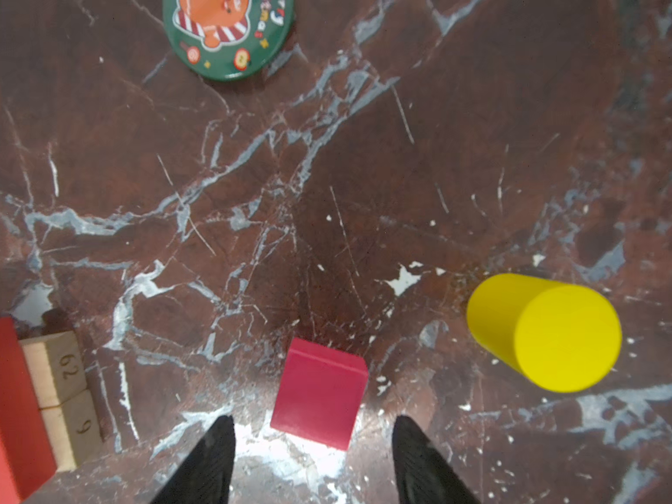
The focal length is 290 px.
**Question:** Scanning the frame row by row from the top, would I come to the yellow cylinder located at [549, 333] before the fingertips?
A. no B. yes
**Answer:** B

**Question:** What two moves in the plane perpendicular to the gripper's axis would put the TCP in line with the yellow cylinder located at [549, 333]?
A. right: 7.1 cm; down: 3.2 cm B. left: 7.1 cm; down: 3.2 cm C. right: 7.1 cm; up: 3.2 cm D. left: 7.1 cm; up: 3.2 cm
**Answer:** C

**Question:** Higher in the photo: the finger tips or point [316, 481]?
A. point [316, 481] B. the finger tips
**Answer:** B

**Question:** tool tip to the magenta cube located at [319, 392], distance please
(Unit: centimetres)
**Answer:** 1.5 cm

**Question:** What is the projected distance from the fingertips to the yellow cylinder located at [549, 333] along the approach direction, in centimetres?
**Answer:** 0.6 cm

